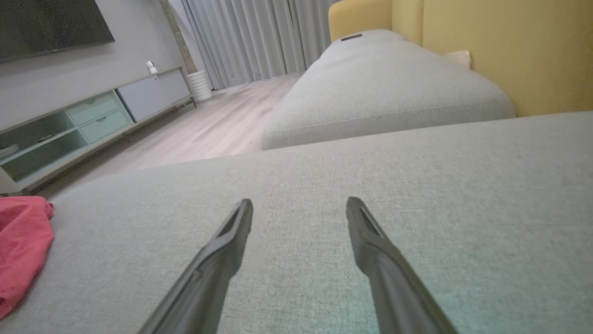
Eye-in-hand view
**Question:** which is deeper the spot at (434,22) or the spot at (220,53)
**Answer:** the spot at (220,53)

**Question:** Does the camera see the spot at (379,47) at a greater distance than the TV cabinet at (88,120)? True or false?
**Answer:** false

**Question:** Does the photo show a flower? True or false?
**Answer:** false

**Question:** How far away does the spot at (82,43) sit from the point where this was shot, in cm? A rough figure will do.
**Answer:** 206 cm

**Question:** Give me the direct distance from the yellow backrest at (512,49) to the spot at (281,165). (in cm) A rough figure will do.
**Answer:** 57 cm

